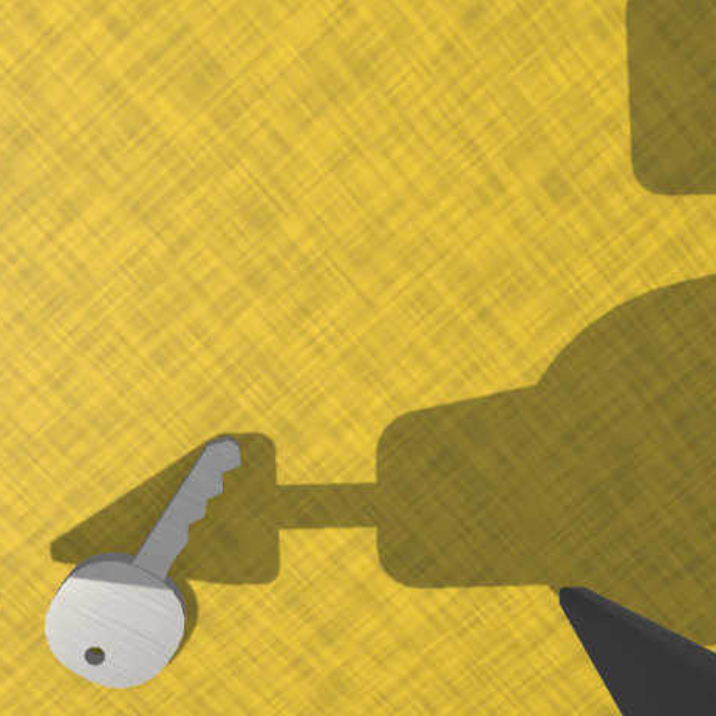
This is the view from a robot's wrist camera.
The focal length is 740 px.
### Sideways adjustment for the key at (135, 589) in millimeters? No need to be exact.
26 mm to the left

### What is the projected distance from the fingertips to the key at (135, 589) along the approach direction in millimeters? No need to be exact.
13 mm

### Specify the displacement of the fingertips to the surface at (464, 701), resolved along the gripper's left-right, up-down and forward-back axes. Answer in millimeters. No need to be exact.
39 mm to the right, then 32 mm down, then 20 mm forward

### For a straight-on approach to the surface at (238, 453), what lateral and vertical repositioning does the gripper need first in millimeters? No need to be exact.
6 mm to the left, then 22 mm up

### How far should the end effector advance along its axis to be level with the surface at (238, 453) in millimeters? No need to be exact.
13 mm

